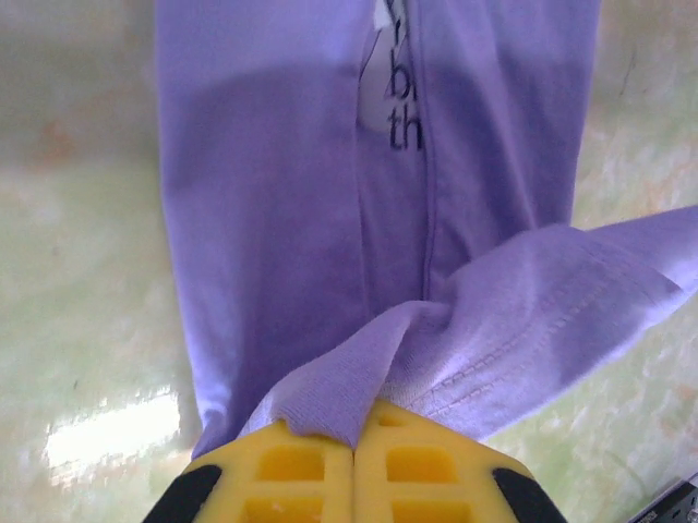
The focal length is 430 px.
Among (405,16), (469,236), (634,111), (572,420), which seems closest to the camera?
(405,16)

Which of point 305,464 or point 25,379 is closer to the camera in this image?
point 305,464

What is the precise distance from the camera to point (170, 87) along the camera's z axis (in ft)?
0.46

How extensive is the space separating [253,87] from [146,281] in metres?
0.08

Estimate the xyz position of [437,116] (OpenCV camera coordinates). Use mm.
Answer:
(40, -65, 192)

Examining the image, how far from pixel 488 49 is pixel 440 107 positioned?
0.04 m

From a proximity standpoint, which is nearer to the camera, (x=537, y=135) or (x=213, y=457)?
(x=213, y=457)

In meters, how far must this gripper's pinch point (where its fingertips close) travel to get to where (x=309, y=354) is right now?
0.09

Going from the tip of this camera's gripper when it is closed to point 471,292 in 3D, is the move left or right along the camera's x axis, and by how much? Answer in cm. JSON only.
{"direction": "right", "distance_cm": 3.0}

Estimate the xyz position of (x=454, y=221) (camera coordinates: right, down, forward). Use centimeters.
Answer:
(5.0, -1.9, 20.6)

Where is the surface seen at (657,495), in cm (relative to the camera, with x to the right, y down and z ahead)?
(31.6, 24.0, 43.6)

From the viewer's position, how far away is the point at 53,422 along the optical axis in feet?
0.48

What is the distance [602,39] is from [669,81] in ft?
0.26

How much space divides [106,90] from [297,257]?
0.283 ft

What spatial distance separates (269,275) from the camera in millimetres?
169

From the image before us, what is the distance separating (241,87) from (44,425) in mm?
135

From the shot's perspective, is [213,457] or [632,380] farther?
[632,380]

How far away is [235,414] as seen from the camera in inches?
6.61

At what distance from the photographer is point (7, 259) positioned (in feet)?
0.43

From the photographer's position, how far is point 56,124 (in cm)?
12.9

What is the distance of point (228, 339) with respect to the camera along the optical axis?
16.2 centimetres

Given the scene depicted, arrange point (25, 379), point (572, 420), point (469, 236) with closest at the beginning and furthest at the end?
point (25, 379)
point (469, 236)
point (572, 420)

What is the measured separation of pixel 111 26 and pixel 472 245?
0.556 ft

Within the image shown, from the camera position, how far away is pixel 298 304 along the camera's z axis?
0.18 meters

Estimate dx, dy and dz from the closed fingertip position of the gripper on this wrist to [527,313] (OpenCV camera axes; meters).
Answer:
(0.045, -0.016, 0.016)

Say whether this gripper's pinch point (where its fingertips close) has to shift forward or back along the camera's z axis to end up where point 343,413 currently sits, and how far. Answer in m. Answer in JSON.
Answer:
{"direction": "back", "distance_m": 0.021}

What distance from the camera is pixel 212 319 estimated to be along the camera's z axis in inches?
6.24
